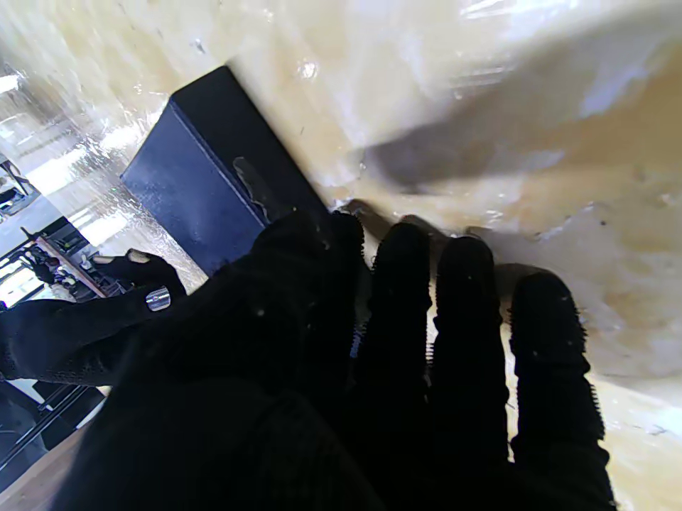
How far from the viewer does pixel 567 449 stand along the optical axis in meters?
0.099

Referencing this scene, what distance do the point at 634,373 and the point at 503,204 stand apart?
6.9cm

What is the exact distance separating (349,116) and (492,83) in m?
0.047

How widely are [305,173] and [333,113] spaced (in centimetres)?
3.1

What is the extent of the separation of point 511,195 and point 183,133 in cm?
11.9

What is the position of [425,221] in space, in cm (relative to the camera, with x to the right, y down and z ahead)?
(2.8, -1.1, 12.4)

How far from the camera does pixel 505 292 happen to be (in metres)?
0.127

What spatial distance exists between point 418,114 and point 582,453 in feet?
0.329

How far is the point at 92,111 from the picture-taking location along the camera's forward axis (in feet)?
0.885

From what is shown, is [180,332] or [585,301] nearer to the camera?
[180,332]

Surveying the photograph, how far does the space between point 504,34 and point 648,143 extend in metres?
0.036

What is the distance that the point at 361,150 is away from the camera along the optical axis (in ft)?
0.410

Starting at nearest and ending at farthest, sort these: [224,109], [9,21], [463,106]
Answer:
[463,106] → [224,109] → [9,21]

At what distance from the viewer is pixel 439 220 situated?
0.122 meters

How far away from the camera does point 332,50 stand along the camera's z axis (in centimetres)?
10.7

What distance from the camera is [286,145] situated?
0.145 m

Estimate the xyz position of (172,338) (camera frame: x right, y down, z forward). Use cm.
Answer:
(-2.8, 1.4, 6.7)

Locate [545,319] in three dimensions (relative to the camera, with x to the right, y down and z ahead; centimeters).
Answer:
(5.9, 1.8, 10.7)

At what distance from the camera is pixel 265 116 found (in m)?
0.146

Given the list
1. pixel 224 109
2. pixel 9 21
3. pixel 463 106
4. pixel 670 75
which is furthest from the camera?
pixel 9 21

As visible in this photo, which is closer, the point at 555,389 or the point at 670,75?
the point at 670,75

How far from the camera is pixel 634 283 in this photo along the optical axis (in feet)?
0.306

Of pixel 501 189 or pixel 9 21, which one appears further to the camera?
pixel 9 21
